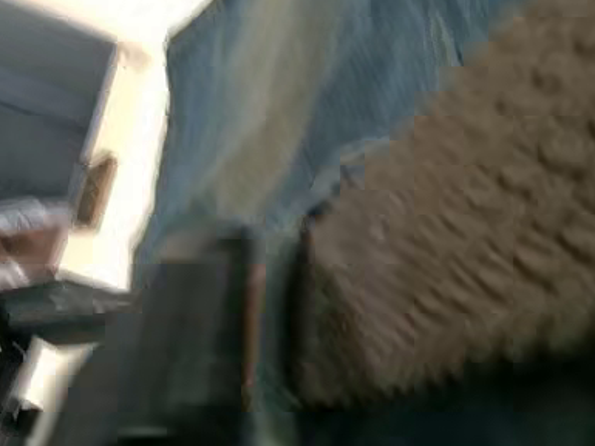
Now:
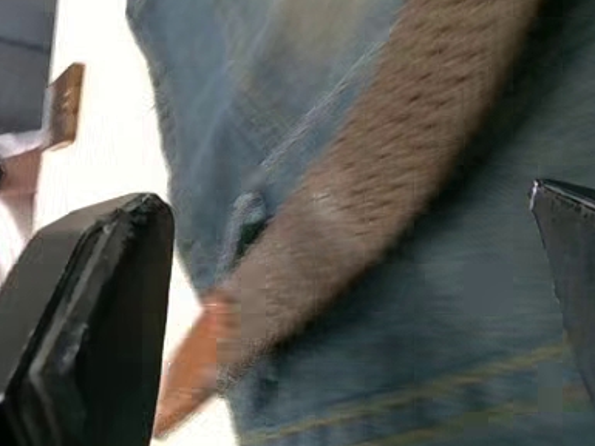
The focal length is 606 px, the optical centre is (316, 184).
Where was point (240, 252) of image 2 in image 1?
hidden
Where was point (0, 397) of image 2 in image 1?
on the gripper
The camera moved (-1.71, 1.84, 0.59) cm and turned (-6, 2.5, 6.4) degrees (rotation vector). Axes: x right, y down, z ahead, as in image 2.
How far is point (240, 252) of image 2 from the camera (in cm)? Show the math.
In image 1: hidden, so can't triangulate
Estimated depth: about 18.8 cm
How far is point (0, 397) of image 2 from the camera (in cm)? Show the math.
In image 1: it moves with the camera, so can't triangulate
Estimated depth: about 5.5 cm
